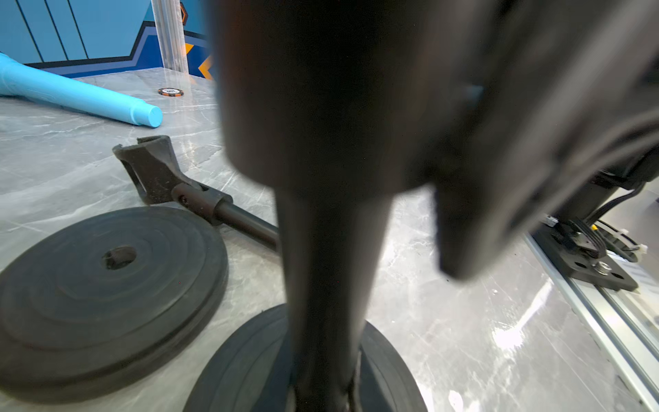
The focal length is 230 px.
Is the point at (x=436, y=299) in front of the point at (x=267, y=213), as seen from the camera?
Answer: Yes.
How far from the camera would you say the point at (x=209, y=173) is?
Answer: Depth: 25.2cm.
How far back from the lens is the point at (x=433, y=356)?
Answer: Maybe 14.5cm.
depth of the point at (x=199, y=343)
Answer: I'd estimate 12.6cm.
At what distance from the camera does the point at (x=529, y=278) appear?
Answer: It's about 21.6cm away.
What's the z-distance of the point at (x=384, y=252) from the camera?
Answer: About 20.7cm from the camera.
For the log: distance between the point at (x=384, y=252) and the point at (x=267, y=213)?
Answer: The distance is about 11.3cm.
